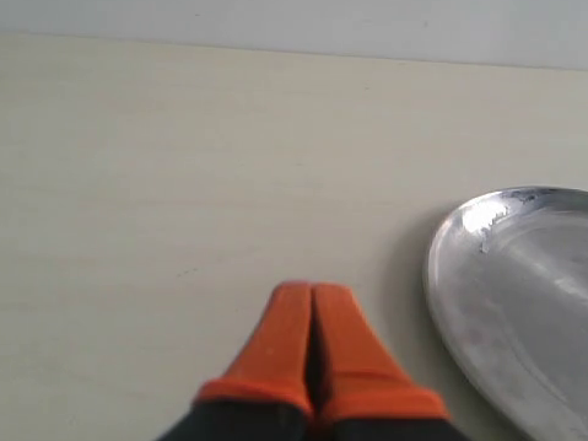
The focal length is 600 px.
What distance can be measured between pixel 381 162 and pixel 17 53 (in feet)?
1.21

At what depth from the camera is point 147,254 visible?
15.28 inches

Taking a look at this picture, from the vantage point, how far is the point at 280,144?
1.667 ft

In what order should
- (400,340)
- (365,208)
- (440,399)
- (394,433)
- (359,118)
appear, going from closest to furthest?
(394,433)
(440,399)
(400,340)
(365,208)
(359,118)

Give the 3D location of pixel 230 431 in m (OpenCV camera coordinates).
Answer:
(-0.007, 0.024, 0.071)

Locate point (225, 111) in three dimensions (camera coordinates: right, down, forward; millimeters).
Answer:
(-62, -99, 543)

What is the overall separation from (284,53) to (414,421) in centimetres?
61.9

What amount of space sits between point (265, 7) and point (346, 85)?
4.76 inches

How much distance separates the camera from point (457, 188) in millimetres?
481

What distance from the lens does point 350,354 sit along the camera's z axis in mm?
91

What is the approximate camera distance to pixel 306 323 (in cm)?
10.0

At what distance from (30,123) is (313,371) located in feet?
1.51

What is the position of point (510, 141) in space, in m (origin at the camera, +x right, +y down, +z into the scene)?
(0.200, -0.073, 0.553)

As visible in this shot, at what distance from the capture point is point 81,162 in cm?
45.9

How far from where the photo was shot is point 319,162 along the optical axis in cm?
49.2

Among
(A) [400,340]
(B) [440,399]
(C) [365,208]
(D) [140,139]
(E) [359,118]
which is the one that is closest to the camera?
(B) [440,399]

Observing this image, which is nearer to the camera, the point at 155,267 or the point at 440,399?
the point at 440,399

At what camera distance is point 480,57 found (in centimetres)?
68.4

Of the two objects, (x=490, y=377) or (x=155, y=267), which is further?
(x=155, y=267)

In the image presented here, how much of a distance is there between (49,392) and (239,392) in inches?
10.23

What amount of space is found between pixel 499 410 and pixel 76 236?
26.9 cm

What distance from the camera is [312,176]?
475mm
